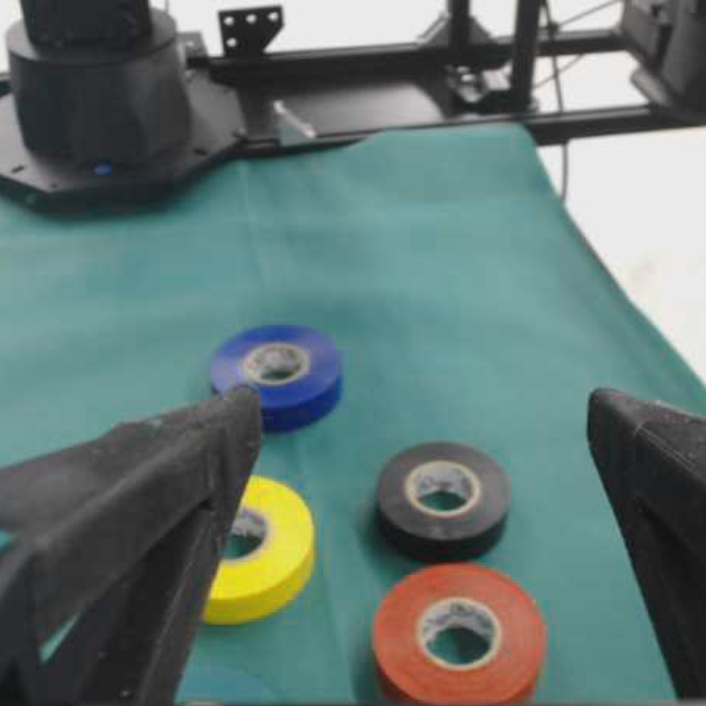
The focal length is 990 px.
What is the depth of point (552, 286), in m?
0.67
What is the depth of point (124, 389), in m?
0.57
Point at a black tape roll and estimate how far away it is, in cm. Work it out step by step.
Position in the image: (424, 531)
Edges: (377, 502), (508, 502)
Span in pixels = 508 - 377 = 131 px
Real span: about 6.4 cm
Distance from the camera = focal length * real span / span in pixels = 990 * 6.4 / 131 = 48.4 cm
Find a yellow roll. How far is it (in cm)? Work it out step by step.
Position in the image: (256, 584)
Edges: (247, 621), (292, 491)
Span in pixels = sqrt((292 - 247)^2 + (621 - 491)^2) = 138 px
Real span: about 6.7 cm
Distance from the camera = focal length * real span / span in pixels = 990 * 6.7 / 138 = 48.1 cm
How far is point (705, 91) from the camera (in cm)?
85.4
